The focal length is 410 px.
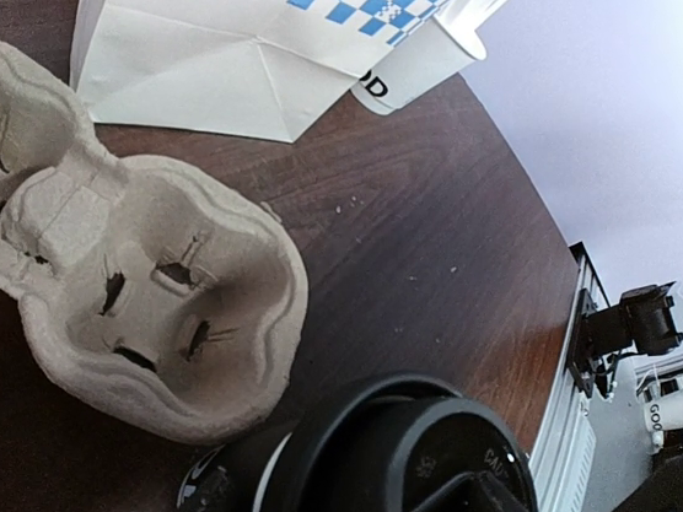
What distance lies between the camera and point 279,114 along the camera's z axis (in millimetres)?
246

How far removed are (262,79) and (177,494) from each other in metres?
0.208

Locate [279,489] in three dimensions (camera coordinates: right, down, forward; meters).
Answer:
(-0.013, 0.048, 0.076)

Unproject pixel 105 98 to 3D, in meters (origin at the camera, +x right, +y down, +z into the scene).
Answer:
(-0.119, -0.081, 0.177)

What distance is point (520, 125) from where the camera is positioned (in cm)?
66.1

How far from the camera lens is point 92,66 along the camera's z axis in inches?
6.10

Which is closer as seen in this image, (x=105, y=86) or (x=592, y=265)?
(x=105, y=86)

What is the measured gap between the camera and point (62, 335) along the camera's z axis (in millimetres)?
114

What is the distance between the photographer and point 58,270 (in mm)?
120

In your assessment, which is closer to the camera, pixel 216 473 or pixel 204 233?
pixel 216 473

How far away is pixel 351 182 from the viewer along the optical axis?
30.7 centimetres

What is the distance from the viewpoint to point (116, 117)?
19.2 centimetres

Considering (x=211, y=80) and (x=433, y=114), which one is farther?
(x=433, y=114)

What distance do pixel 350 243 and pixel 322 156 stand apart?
2.77 inches

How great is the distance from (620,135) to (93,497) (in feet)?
2.529

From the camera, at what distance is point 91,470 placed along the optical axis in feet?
0.424

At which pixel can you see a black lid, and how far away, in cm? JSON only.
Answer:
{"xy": [435, 461], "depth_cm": 8.9}

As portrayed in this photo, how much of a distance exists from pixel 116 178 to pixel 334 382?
0.155m
